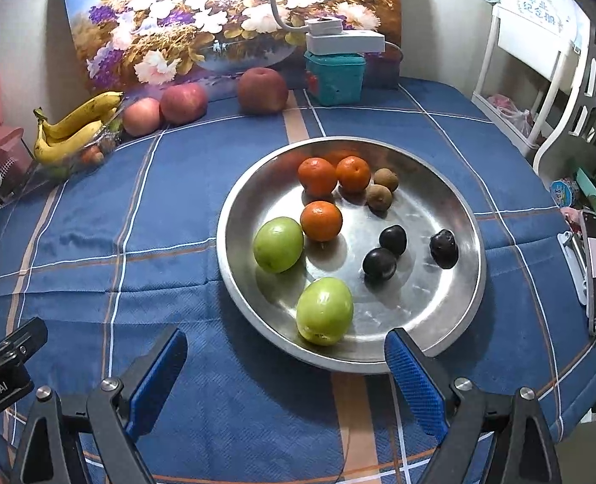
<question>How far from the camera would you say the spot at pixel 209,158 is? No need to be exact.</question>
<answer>about 30 cm</answer>
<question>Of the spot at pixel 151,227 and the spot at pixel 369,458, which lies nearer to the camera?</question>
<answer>the spot at pixel 369,458</answer>
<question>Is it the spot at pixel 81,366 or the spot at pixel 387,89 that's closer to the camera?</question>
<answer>the spot at pixel 81,366</answer>
